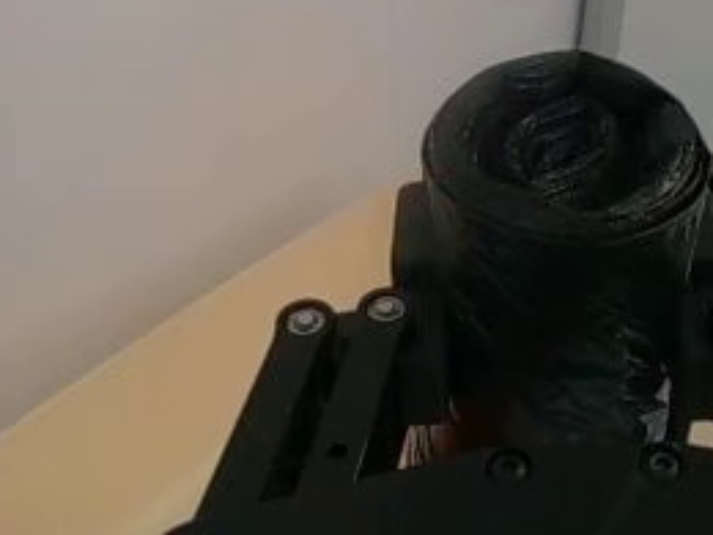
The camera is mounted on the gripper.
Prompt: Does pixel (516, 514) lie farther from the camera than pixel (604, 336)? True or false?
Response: False.

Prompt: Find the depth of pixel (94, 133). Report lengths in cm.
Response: 44.5

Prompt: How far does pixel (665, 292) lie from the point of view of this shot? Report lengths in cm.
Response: 16.0

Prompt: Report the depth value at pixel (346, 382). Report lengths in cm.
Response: 15.6

